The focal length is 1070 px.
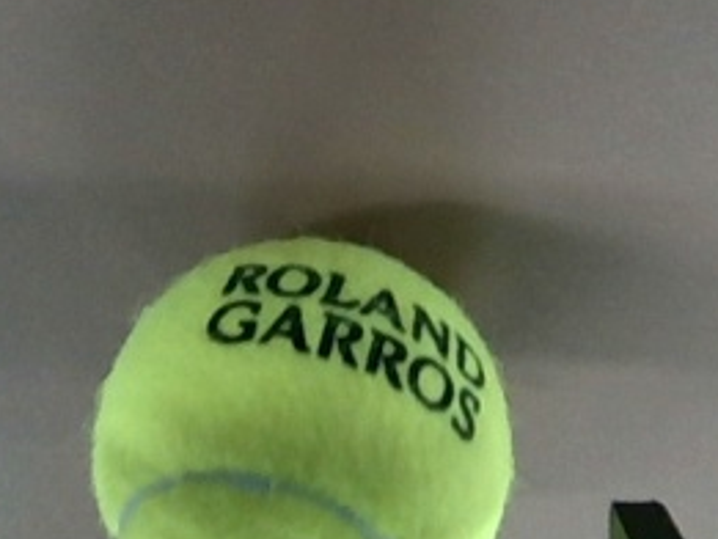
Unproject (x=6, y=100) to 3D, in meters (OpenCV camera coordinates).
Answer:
(-0.062, -0.030, 0.184)

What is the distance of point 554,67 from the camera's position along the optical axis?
6.65 inches

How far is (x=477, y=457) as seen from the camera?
159mm

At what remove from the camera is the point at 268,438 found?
148 millimetres

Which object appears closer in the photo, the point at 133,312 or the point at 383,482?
the point at 383,482

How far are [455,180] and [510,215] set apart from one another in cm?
1.2

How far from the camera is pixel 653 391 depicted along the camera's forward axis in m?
0.205

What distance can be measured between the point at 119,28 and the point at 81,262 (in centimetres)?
5.0

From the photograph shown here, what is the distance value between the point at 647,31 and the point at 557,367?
0.069m

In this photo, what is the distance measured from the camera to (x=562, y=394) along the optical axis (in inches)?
8.17

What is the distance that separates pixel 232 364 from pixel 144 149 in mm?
53

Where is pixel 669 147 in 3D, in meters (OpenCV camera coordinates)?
(0.051, -0.020, 0.175)

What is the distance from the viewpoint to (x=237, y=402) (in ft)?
0.491

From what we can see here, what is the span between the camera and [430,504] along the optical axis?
0.153 m

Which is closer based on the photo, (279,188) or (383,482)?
(383,482)

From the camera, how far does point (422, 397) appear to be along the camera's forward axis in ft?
0.505
